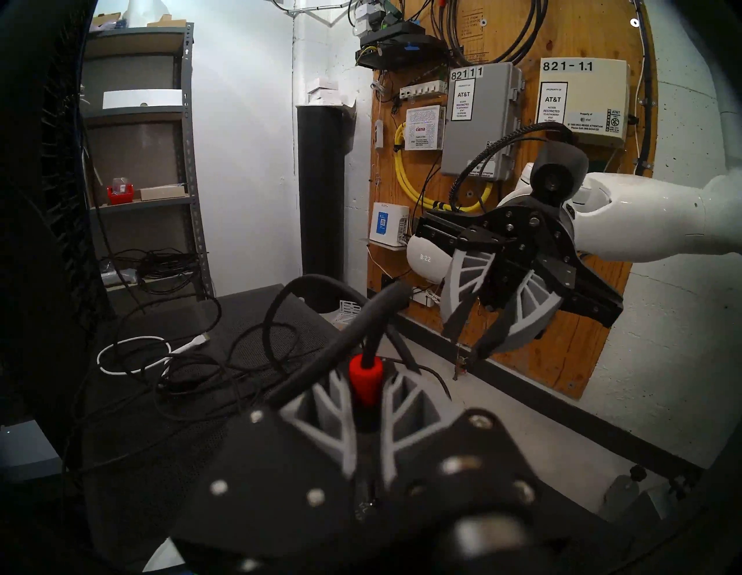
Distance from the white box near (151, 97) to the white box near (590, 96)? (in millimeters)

1540 mm

